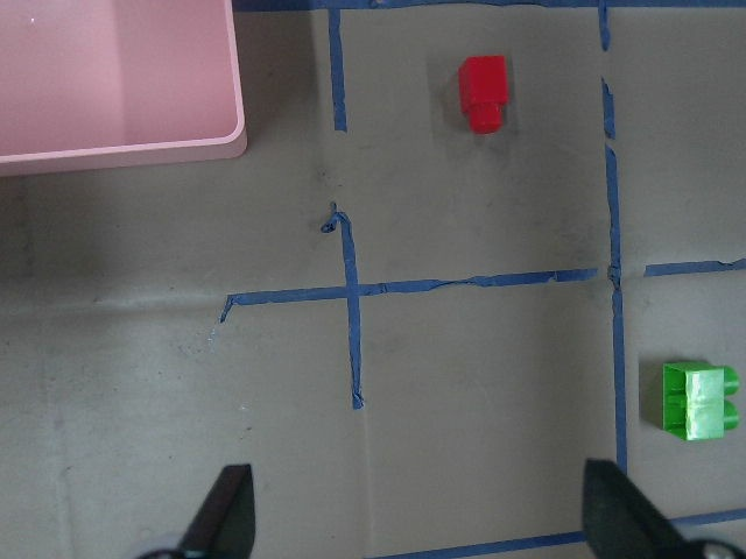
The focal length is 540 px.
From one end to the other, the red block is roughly 6 cm.
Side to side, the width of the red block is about 4 cm.
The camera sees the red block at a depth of 43 cm.
